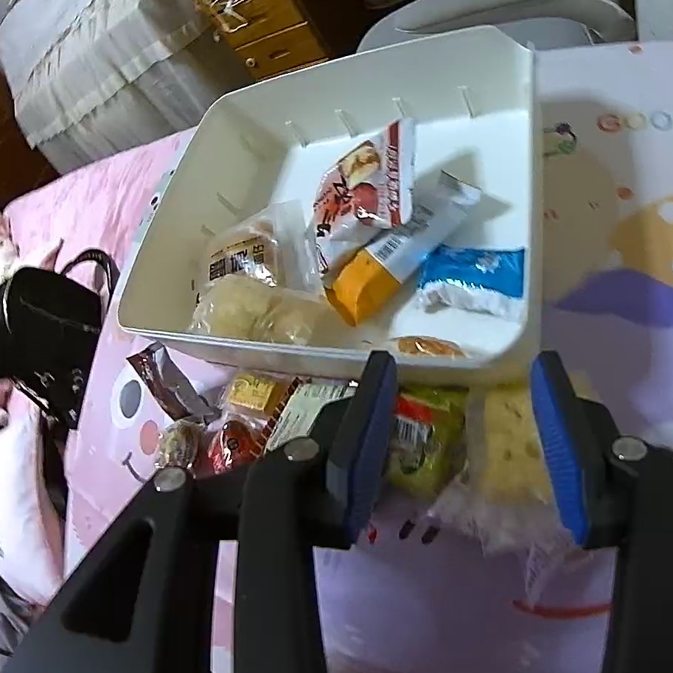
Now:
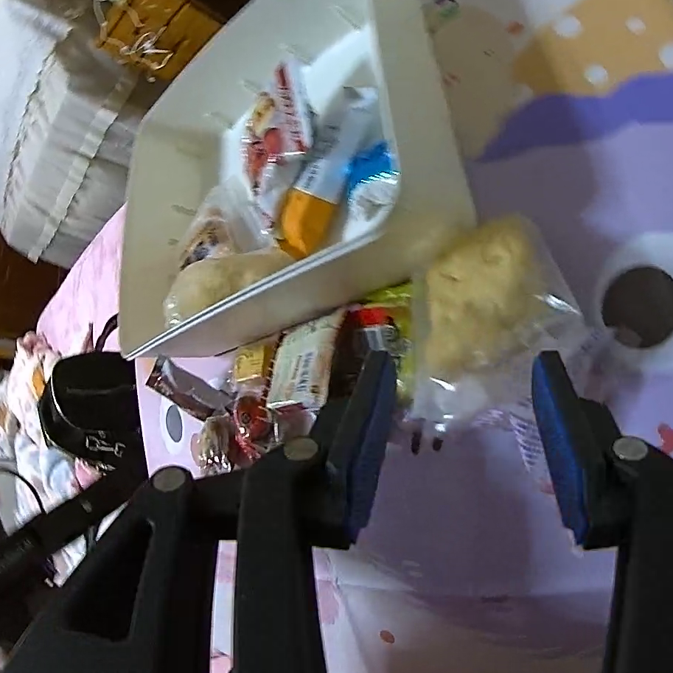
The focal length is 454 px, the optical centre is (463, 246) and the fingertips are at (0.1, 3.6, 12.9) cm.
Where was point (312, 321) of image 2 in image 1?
[339, 382]
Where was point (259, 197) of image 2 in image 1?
[323, 240]
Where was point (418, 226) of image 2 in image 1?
[511, 363]
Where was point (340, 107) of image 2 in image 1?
[434, 190]
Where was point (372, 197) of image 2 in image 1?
[444, 297]
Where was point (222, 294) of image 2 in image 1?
[263, 328]
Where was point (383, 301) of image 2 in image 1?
[424, 398]
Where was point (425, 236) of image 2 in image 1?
[507, 369]
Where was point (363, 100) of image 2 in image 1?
[464, 198]
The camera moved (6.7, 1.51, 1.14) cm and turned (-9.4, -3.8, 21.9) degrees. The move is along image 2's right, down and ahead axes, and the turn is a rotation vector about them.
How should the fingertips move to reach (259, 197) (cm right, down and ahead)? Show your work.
In image 1: (323, 240)
Lens distortion: too large to triangulate
Estimated depth ~ 30.9 cm
Right of the camera ~ -15.1 cm
Down from the camera ~ -3.6 cm
From the fingertips = (right, down, depth) - fingertips = (-15.1, -3.6, 30.9) - (0.1, 3.6, 12.9) = (-15.2, -7.2, 18.0) cm
Between the fingers? no
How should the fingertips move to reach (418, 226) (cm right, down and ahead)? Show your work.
In image 1: (511, 363)
Lens distortion: small
Corrected for the turn = (511, 363) rotated by (9.4, 3.8, -21.9) degrees = (565, 257)
Disparity in x = 565 - 418 = 147 px
Pixels from centre = 565 - 463 = 102 px
Depth = (focal length * move right - pixels from centre * move ahead) / disparity = (454 * 6.7 - 102 * 1.14) / 147 = (3041.8 - 116.28) / 147 = 2925.52 / 147 = 19.9 cm
Right of the camera = (x - centre x) * depth / focal length = (418 - 463) * 19.9 / 454 = -2.0 cm
Down from the camera = (y - centre y) * depth / focal length = (226 - 246) * 19.9 / 454 = -0.9 cm
From the fingertips = (right, down, depth) - fingertips = (-2.0, -0.9, 19.9) - (0.1, 3.6, 12.9) = (-2.1, -4.5, 7.0) cm
Between the fingers? no
